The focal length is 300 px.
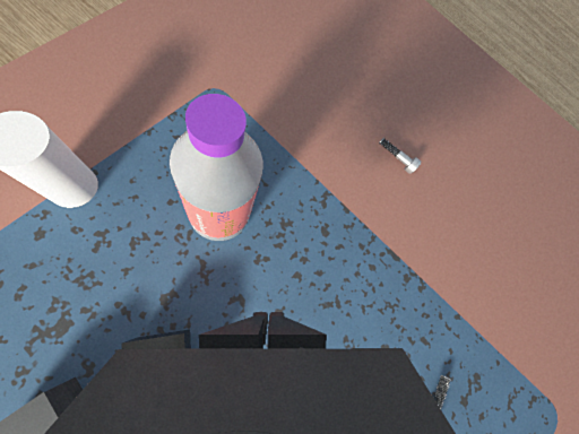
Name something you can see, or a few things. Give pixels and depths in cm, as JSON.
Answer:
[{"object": "bottle", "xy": [216, 168], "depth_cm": 17.0}, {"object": "bolt", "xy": [441, 390], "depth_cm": 28.8}, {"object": "cylinder", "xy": [43, 161], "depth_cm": 20.6}]

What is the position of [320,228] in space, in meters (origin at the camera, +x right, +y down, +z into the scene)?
(0.033, 0.013, 0.320)

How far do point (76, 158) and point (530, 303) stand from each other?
19.27 inches

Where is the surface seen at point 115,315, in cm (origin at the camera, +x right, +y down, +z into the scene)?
(-14.9, 8.5, 25.8)

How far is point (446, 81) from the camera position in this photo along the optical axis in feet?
1.38

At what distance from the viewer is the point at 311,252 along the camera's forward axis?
0.31 meters

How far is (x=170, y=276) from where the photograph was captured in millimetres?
276

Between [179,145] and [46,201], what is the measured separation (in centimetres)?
18.0

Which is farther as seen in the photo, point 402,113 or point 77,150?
point 402,113

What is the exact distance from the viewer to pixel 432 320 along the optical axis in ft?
1.04

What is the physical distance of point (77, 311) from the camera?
0.25m

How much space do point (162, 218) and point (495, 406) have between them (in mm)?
384

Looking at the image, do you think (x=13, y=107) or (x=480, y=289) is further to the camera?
(x=480, y=289)

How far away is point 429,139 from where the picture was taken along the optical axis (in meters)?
0.39

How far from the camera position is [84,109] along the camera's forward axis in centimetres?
30.3

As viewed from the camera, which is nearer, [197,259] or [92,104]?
[197,259]

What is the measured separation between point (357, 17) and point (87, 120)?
14.55 inches

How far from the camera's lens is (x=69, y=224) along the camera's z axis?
27.0 centimetres
